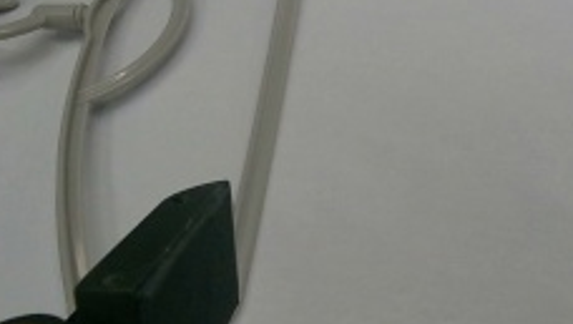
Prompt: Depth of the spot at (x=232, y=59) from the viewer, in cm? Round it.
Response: 29 cm

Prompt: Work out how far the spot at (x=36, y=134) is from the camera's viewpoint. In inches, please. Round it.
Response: 11 in

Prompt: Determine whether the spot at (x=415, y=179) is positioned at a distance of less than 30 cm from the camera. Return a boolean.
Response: True

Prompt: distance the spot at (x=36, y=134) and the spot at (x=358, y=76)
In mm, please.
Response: 154 mm

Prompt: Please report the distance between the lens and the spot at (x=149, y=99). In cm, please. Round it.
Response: 28 cm

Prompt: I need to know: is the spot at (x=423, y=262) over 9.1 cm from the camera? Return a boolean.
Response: True

